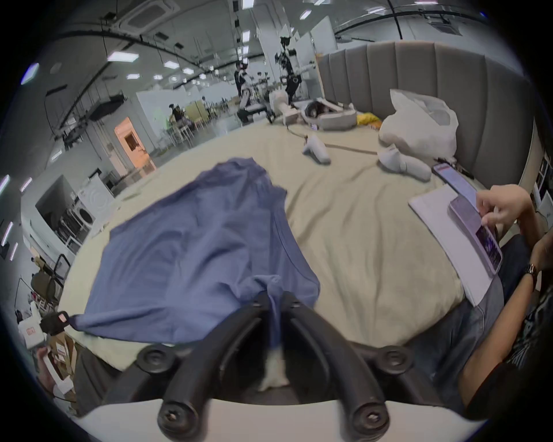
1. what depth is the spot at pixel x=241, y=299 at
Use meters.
around 0.160 meters
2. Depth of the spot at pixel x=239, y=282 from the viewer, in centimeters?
around 17.7 centimeters
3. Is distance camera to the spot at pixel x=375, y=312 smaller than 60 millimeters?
no
